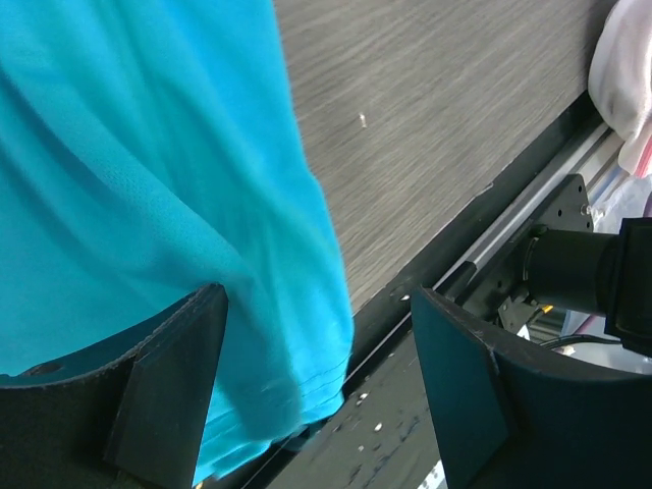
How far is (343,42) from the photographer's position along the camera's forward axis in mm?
220

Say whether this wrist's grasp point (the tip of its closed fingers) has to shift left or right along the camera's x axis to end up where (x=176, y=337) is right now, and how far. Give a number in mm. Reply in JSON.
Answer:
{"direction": "left", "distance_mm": 34}

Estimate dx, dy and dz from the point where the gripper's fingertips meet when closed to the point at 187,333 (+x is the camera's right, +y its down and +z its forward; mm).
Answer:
(-34, 5, -43)

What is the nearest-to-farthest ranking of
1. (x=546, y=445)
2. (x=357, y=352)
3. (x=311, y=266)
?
(x=546, y=445) → (x=311, y=266) → (x=357, y=352)

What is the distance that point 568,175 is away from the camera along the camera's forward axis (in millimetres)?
366

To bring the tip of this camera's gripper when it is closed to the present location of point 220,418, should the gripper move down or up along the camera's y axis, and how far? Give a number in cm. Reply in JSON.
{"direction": "down", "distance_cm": 5.7}

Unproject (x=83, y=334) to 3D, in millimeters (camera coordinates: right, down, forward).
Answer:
(-94, 34, 152)

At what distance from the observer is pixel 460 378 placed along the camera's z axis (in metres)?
0.10

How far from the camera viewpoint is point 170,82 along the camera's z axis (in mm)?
160

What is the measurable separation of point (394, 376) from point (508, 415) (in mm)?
207

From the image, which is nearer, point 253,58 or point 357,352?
point 253,58

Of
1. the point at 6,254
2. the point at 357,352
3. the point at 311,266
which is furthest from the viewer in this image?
the point at 357,352

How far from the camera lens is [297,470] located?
235 millimetres

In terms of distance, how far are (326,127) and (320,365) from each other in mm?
131

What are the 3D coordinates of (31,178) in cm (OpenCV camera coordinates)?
(-10.3, -2.4, 13.7)

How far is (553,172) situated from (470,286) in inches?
6.02

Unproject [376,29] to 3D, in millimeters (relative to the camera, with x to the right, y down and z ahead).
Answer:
(29, -127, 232)

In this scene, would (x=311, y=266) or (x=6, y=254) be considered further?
(x=311, y=266)

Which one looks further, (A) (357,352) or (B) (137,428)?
(A) (357,352)

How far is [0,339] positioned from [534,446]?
170 millimetres

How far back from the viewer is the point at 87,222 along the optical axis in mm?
144

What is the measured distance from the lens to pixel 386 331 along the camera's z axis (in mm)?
281

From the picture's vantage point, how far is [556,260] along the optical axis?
300 mm

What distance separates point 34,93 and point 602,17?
0.46 m

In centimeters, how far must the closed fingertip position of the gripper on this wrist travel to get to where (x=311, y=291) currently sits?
6.1

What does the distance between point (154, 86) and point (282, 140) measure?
0.06 m

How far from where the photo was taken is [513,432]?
0.07 meters
